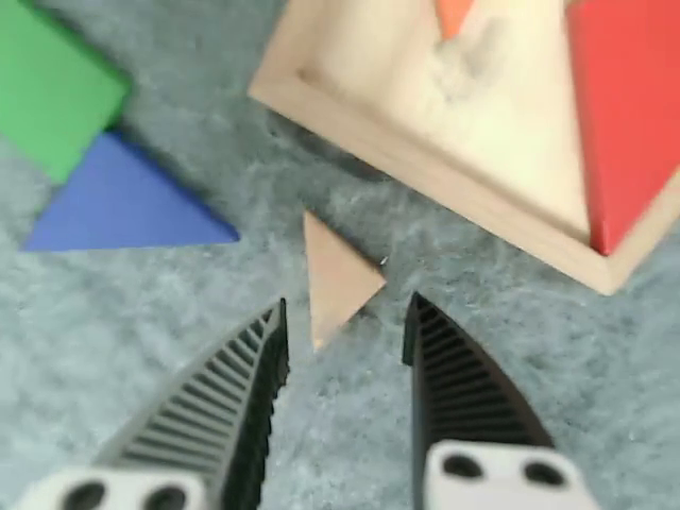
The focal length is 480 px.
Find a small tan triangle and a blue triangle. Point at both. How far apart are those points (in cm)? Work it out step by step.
Small tan triangle: at (338, 278), depth ≈ 15.0 cm
Blue triangle: at (122, 207), depth ≈ 14.4 cm
Difference in the image plane ≈ 6.8 cm
Depth difference = 15.0 − 14.4 = 0.6 cm
Total distance = √(difference in the image plane² + depth difference²) = √(6.8² + 0.6²) = 6.8 cm
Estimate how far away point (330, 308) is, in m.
0.153
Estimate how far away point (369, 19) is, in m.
0.128
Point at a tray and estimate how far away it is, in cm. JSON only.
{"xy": [425, 175], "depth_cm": 13.7}
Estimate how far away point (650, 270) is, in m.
0.154
